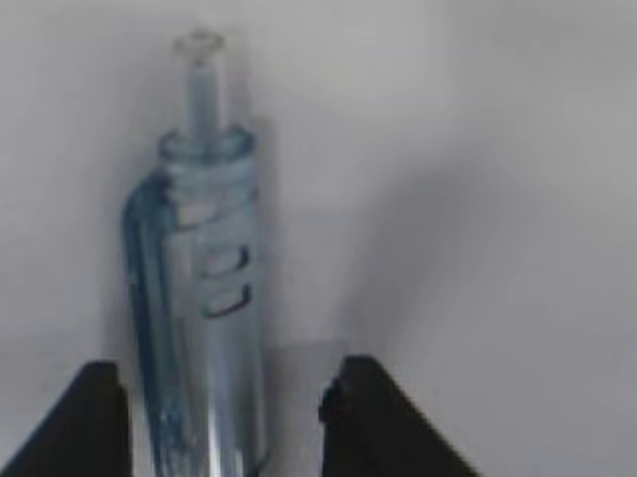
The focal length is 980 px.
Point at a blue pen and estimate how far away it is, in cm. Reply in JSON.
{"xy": [193, 249], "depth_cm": 10.8}
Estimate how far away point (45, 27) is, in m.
0.107
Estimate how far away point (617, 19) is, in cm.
10.6
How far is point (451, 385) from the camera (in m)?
0.126
